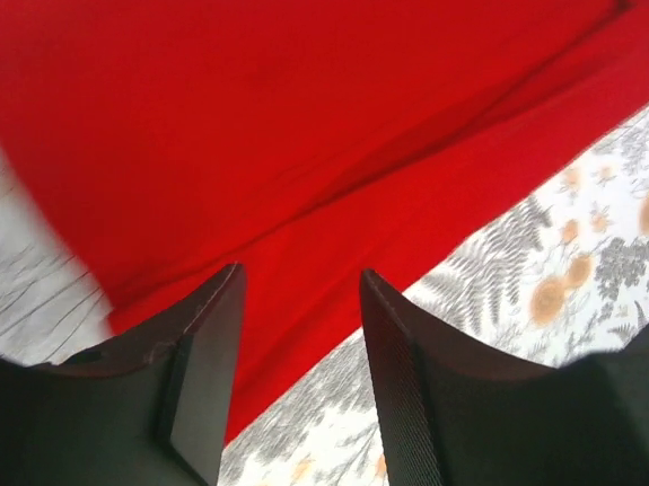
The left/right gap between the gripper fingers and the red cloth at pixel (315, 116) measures 0.7 cm to the right.
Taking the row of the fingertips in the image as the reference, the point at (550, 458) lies below it.
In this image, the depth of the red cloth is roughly 22.3 cm.
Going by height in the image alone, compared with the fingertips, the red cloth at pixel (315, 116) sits higher.
